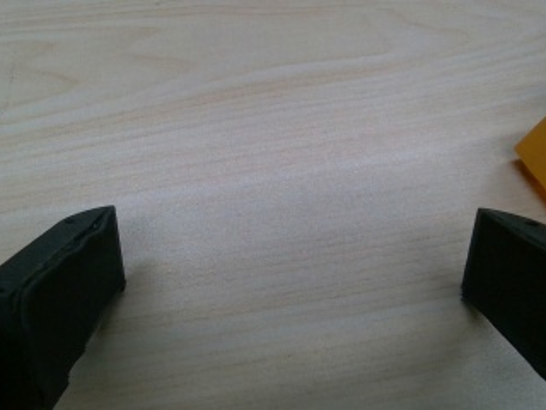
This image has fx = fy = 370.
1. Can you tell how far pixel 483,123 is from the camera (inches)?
4.9 in, roughly.
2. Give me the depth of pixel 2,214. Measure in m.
0.106 m or so.
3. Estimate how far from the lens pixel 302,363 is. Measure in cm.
I'd say 9.0 cm.
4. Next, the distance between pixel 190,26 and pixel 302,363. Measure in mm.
roughly 127 mm
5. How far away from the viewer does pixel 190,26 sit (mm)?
The depth is 144 mm.
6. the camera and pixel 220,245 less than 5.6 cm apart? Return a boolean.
False
